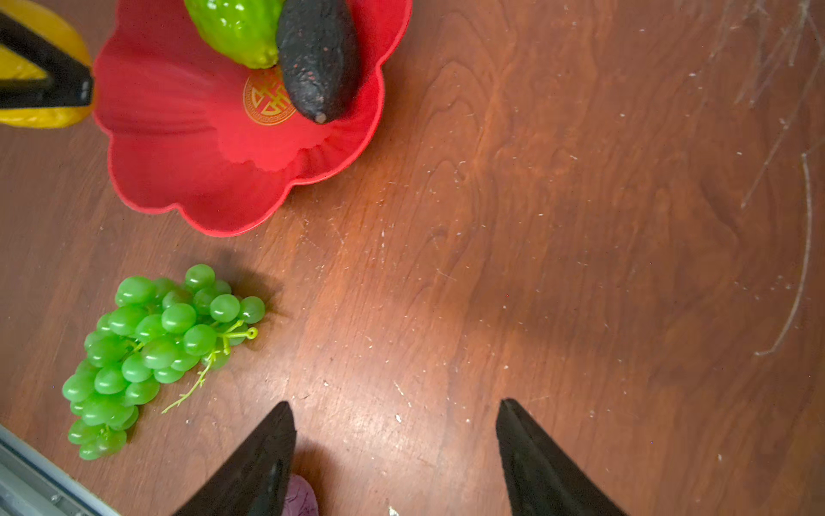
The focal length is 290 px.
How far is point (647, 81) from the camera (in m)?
0.195
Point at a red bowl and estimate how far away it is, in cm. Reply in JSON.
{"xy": [213, 145], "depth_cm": 25.8}
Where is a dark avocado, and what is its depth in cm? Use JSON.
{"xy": [316, 38], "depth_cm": 18.6}
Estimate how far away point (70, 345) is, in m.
0.271
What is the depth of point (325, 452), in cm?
20.9
